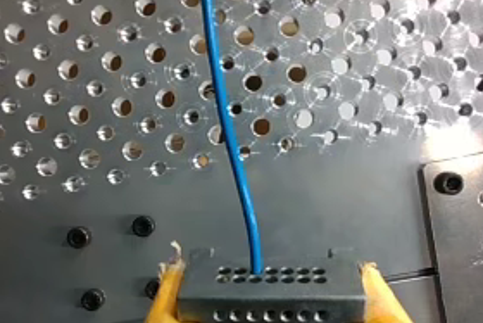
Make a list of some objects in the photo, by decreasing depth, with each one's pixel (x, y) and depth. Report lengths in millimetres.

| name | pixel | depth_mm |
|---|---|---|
| black bolt | [92, 299] | 245 |
| black bolt | [152, 285] | 244 |
| black bolt | [78, 237] | 242 |
| black bolt | [144, 225] | 240 |
| black bolt | [449, 183] | 231 |

